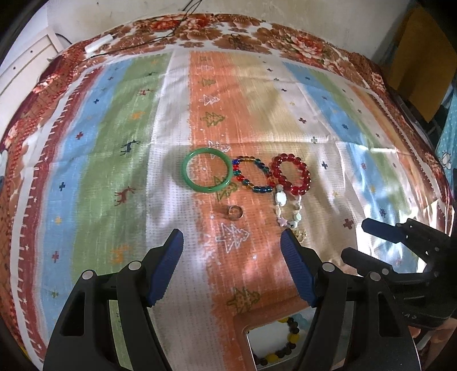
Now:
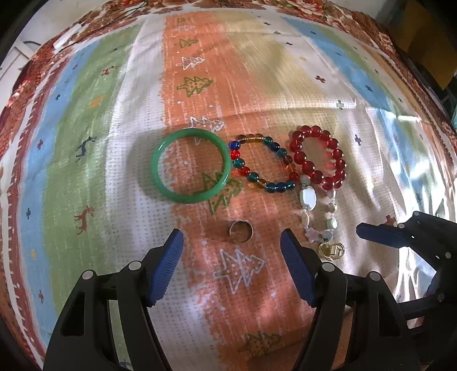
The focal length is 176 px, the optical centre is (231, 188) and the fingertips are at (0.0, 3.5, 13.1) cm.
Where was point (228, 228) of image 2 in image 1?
[228, 210]
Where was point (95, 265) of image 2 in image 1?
[128, 227]
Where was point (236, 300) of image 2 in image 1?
[229, 257]
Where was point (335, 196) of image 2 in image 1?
[301, 200]
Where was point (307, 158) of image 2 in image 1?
[282, 174]
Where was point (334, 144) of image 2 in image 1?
[303, 166]
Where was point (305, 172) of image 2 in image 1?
[280, 182]
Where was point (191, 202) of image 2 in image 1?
[206, 192]
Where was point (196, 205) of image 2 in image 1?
[209, 194]
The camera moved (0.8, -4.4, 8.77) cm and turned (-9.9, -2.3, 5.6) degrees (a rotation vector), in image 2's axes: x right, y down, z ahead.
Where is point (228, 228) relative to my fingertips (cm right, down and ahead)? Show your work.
In image 1: (228, 210)
Lens distortion: small
Corrected for the turn = (228, 210) rotated by (9.9, 2.3, -5.6) degrees = (236, 179)
Disparity in y = 179 - 228 = -49 px
Pixels from centre = 179 - 188 = -9 px
Depth = (focal length * move down - pixels from centre * move ahead) / disparity = (176 * (-4.4) - (-9) * 8.77) / (-49) = (-774.4 - (-78.93)) / (-49) = -695.47 / (-49) = 14.2 cm
Right of the camera = (x - centre x) * depth / focal length = (228 - 231) * 14.2 / 176 = -0.2 cm
Down from the camera = (y - centre y) * depth / focal length = (228 - 188) * 14.2 / 176 = 3.2 cm
Offset = (right, down, depth) - fingertips = (-0.2, 3.2, 14.2) - (0.0, 3.5, 13.1) = (-0.2, -0.3, 1.1) cm
If I closed now, would that point be between the fingertips? maybe
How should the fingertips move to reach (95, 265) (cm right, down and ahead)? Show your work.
In image 1: (128, 227)
Lens distortion: too large to triangulate
Depth by eye ~ 11.5 cm
Right of the camera ~ -12.6 cm
Down from the camera ~ 7.1 cm
Offset = (right, down, depth) - fingertips = (-12.6, 7.1, 11.5) - (0.0, 3.5, 13.1) = (-12.6, 3.6, -1.6) cm
If I closed now, would that point be between the fingertips? no
